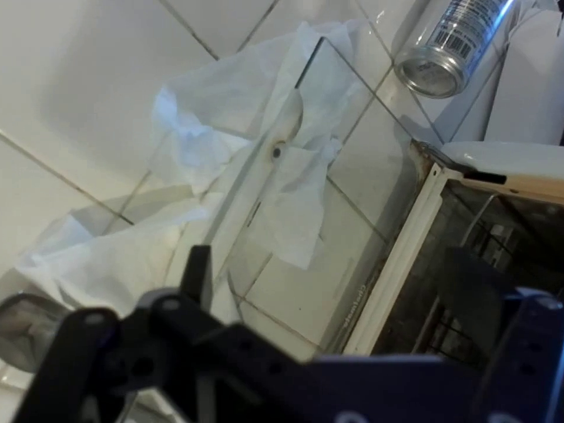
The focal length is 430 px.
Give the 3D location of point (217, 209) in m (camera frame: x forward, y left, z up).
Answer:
(0.257, 0.039, 0.001)

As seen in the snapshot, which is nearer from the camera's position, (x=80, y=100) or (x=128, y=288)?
(x=80, y=100)

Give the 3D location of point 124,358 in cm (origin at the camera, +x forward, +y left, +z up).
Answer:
(10.7, 4.0, -3.8)

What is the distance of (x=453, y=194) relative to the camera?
1.249 ft

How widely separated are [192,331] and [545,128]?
1.523 ft

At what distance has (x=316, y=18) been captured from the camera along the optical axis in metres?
0.302

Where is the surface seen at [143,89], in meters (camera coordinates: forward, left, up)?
(0.241, 0.079, 0.070)

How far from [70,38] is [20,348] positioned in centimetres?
16.0

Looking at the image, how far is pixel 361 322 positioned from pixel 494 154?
0.543 feet

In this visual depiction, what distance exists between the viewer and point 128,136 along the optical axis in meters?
0.241

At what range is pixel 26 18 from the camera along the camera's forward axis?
20.0cm

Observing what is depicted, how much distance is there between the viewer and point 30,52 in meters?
0.203

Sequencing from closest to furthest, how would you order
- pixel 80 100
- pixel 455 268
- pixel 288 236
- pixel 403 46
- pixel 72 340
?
1. pixel 72 340
2. pixel 455 268
3. pixel 80 100
4. pixel 288 236
5. pixel 403 46

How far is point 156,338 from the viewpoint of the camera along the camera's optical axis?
10.9cm

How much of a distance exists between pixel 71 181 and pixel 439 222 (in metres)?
0.293

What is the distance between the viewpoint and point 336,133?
0.333m

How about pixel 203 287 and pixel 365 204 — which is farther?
pixel 365 204

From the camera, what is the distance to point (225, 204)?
0.253m

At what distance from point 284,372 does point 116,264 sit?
185mm

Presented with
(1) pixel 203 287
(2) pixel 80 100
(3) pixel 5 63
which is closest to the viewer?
(1) pixel 203 287

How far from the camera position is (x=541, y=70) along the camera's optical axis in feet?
1.423

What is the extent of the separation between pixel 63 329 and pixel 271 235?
209mm

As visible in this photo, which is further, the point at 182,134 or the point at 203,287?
the point at 182,134
